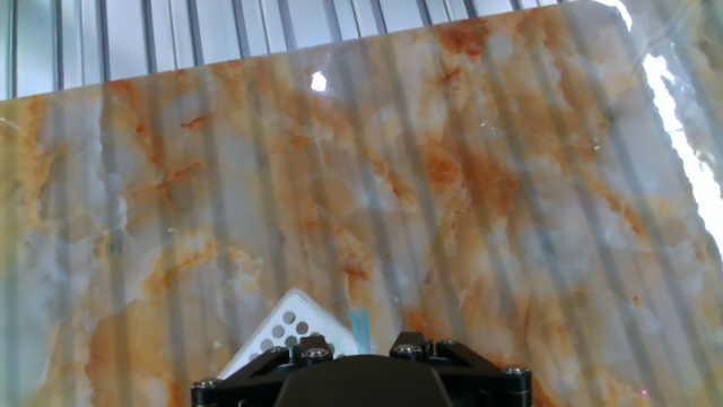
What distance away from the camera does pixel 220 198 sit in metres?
0.40

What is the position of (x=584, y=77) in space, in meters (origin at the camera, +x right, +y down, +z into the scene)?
(0.180, -0.109, 0.421)

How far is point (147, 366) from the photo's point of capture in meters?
0.36

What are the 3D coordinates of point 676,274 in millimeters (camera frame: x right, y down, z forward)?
(225, 46, 372)

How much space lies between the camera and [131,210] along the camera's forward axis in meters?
0.40

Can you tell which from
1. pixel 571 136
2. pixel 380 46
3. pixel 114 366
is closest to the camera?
pixel 114 366

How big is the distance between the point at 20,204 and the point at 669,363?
49.5cm

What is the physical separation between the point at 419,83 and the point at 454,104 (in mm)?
34

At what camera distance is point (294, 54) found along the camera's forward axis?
43.4 centimetres

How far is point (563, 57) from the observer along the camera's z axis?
1.402ft

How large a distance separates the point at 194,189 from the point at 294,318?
0.15 metres

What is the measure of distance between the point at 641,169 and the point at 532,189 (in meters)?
0.09

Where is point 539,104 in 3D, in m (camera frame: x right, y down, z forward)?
(0.140, -0.086, 0.415)

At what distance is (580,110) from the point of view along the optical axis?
412 mm

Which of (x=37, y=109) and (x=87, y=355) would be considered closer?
(x=87, y=355)

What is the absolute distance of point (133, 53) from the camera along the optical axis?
43.9 centimetres

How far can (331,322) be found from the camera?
0.31m

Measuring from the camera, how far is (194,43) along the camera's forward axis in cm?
44.1

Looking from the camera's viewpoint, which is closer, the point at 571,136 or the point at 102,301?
the point at 102,301

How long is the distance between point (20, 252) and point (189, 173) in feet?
0.45

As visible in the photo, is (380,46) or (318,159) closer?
(318,159)

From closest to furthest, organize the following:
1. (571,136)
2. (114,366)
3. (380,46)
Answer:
(114,366) < (571,136) < (380,46)

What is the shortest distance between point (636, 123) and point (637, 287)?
0.431 ft
